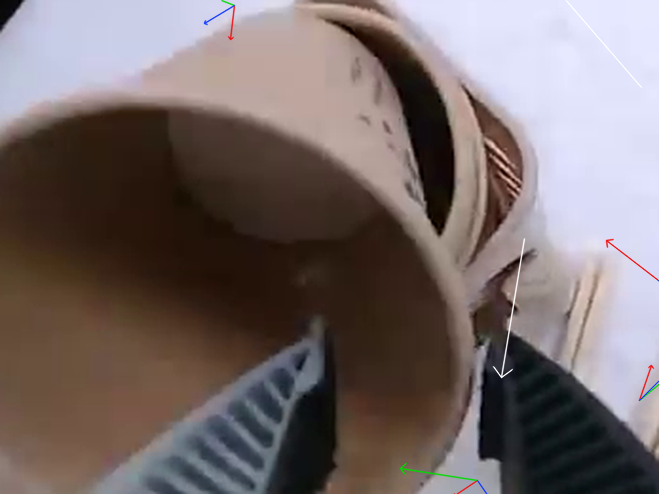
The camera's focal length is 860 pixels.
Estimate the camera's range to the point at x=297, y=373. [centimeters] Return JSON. {"result_cm": 12}
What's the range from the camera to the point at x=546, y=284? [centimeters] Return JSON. {"result_cm": 30}
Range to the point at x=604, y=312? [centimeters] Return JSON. {"result_cm": 30}
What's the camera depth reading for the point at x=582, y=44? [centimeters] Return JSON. {"result_cm": 31}
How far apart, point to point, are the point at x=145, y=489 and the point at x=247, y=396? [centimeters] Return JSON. {"result_cm": 2}
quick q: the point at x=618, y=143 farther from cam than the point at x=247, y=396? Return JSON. {"result": true}
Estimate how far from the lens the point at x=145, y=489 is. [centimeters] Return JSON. {"result_cm": 10}
